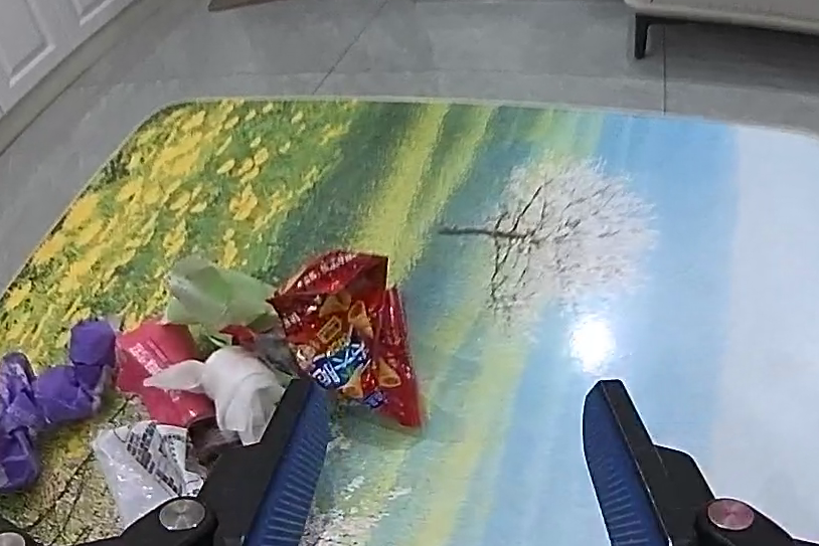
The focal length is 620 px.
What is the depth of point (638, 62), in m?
1.305
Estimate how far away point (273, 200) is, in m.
0.405
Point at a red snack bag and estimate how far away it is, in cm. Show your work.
Location: (342, 320)
Endpoints: (320, 257), (373, 409)
Size in the image = √((373 - 320)² + (409 - 257)²) = 161 px
Real size ≈ 7.2 cm
Depth = focal length × real size / size in the image = 620 × 7.2 / 161 = 27.7 cm
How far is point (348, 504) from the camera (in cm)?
25.2
